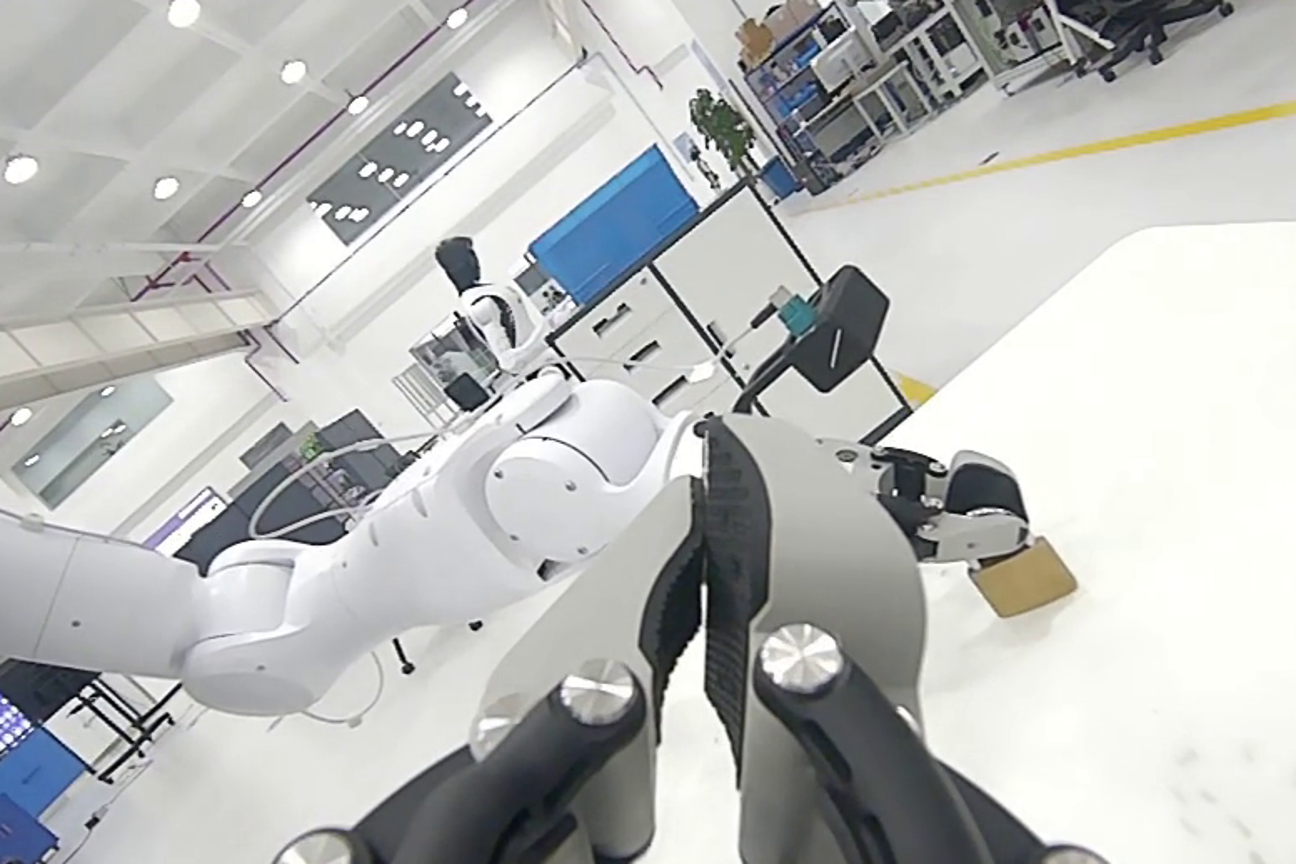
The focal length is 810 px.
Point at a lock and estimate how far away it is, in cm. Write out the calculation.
Position in the image: (1028, 581)
Edges: (984, 598), (1063, 563)
Size in pixels = sqrt((1063 - 984)^2 + (598 - 563)^2) = 86 px
True size ≈ 4.2 cm
Depth = focal length * true size / size in pixels = 810 * 4.2 / 86 = 39.6 cm
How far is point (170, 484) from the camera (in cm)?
570.8
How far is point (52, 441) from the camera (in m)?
5.426
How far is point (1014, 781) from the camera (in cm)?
35.2
